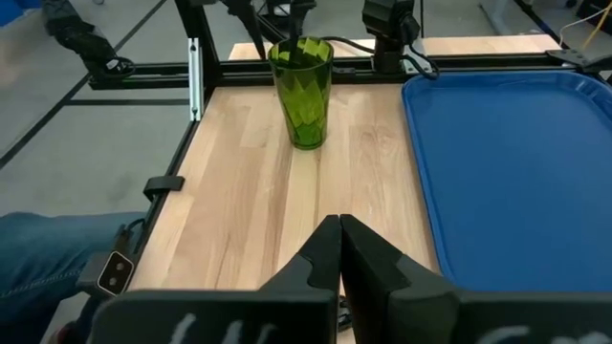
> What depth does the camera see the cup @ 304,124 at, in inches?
18.3in.
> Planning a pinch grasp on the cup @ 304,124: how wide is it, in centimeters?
7.3cm.
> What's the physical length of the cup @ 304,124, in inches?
6.1in.
